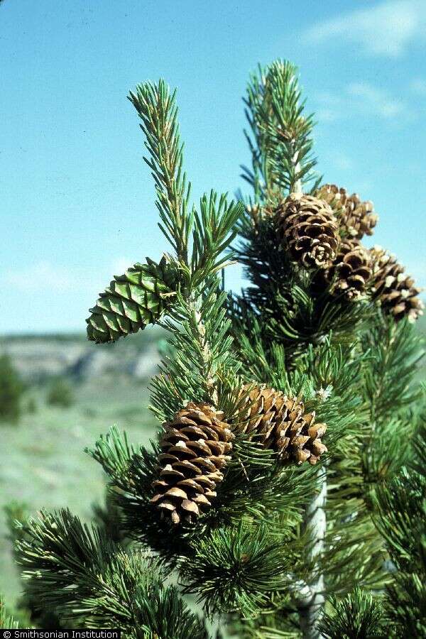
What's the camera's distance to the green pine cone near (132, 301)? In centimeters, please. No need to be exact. 81
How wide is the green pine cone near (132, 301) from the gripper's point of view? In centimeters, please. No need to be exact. 5
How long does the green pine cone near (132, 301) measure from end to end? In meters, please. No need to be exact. 0.09
